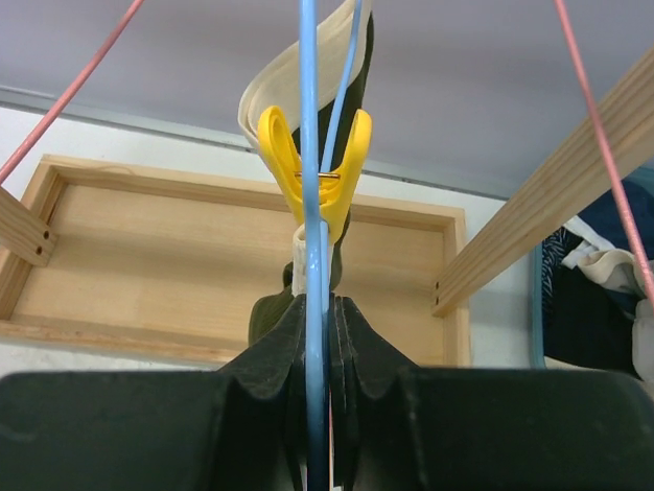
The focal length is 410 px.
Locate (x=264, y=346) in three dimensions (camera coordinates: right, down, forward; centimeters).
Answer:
(-1.4, 2.3, 9.3)

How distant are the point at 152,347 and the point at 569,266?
52.3 centimetres

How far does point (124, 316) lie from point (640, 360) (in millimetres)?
602

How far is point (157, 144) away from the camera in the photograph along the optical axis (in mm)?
620

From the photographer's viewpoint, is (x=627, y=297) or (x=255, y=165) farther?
(x=255, y=165)

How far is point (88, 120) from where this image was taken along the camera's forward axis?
632 millimetres

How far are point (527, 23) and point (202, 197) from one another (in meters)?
0.44

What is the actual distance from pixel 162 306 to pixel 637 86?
1.642 feet

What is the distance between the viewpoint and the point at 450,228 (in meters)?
0.56

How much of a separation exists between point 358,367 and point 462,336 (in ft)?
1.44

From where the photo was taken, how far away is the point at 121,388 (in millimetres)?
33

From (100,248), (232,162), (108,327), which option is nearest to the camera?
(108,327)

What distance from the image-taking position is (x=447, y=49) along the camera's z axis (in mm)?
462

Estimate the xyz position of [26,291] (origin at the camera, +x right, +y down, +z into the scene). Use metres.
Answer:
(-0.372, 0.058, 0.502)

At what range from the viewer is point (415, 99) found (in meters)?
0.54

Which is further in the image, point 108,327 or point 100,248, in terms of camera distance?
point 100,248

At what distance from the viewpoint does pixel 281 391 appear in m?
0.06

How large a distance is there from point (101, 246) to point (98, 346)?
15.0cm

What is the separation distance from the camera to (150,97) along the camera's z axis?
61.3cm

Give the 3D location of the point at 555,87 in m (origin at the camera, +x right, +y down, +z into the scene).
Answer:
(0.272, -0.188, 0.486)

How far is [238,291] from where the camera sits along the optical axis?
1.733ft

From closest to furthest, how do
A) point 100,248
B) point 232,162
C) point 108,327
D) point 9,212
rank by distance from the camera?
point 9,212
point 108,327
point 100,248
point 232,162

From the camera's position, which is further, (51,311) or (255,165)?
(255,165)
